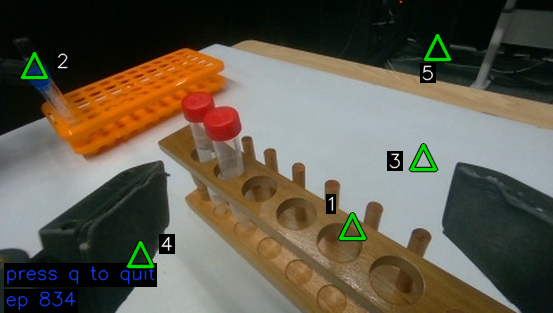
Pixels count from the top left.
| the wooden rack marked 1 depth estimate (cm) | 15.0 |
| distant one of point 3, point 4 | point 3 |
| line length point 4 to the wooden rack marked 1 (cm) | 10.9 |
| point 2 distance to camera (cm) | 33.6 |
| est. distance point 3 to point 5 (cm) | 158.2 |
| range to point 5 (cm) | 156.3 |
